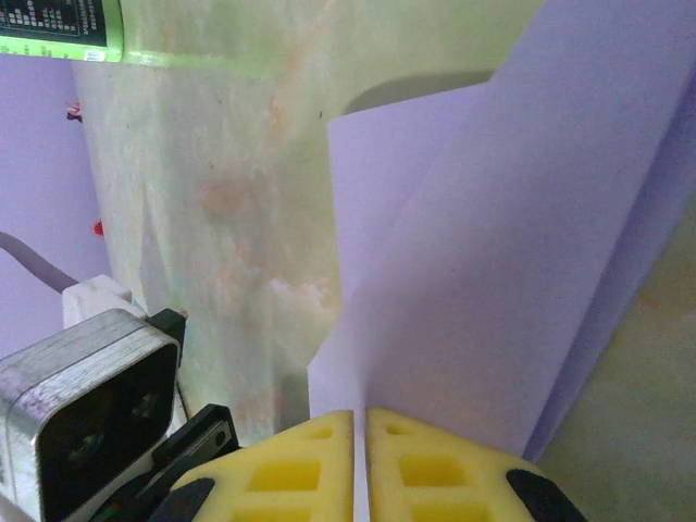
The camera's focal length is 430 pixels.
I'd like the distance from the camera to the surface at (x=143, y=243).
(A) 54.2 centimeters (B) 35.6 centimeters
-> B
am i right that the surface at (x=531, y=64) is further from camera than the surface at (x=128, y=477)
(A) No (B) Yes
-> A
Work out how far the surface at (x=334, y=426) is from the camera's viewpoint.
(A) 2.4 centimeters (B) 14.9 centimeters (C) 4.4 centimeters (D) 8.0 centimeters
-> D
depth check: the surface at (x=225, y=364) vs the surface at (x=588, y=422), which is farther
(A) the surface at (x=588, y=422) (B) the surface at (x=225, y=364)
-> B
